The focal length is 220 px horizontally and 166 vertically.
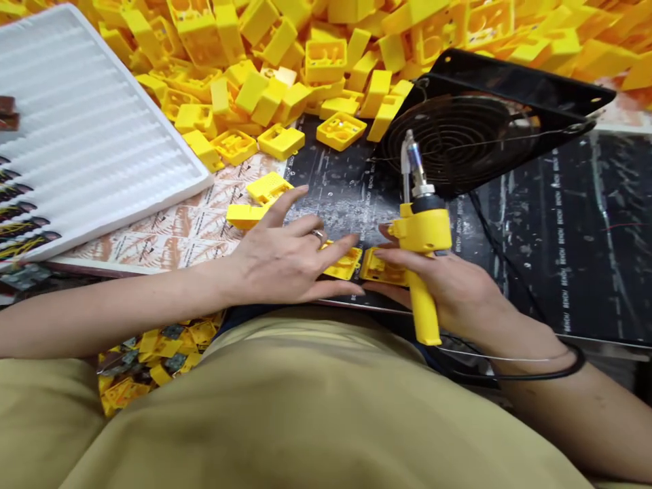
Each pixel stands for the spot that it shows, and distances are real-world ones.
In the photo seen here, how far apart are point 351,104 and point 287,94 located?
0.277ft

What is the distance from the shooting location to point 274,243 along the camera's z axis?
16.4cm

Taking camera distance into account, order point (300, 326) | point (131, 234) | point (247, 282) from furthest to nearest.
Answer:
point (300, 326) → point (131, 234) → point (247, 282)

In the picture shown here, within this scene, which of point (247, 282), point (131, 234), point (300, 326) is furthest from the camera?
point (300, 326)

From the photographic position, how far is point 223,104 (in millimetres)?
225

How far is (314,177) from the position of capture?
27.2 centimetres

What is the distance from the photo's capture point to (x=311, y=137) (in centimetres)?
28.8

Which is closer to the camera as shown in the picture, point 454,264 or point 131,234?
point 454,264

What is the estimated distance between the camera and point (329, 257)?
17.8cm

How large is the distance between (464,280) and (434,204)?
0.257ft

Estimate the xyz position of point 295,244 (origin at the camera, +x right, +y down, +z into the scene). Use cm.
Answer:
(-2.4, 0.0, 16.6)

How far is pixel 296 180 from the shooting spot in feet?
0.88

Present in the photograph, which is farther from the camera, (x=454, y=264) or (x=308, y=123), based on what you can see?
(x=308, y=123)

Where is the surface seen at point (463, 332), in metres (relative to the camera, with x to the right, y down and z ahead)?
(0.106, 0.093, 0.199)

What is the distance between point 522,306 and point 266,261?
0.895 ft

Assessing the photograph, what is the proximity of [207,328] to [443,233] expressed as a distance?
47.3 cm

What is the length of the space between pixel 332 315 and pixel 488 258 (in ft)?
0.71

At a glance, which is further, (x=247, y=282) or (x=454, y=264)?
(x=454, y=264)

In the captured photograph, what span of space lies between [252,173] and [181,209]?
10.9cm

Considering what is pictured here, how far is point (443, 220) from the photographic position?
0.17 meters

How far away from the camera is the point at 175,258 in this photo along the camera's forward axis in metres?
0.22

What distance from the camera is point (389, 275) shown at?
9.64 inches

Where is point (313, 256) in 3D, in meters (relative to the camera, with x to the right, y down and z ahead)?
(-0.011, 0.012, 0.170)
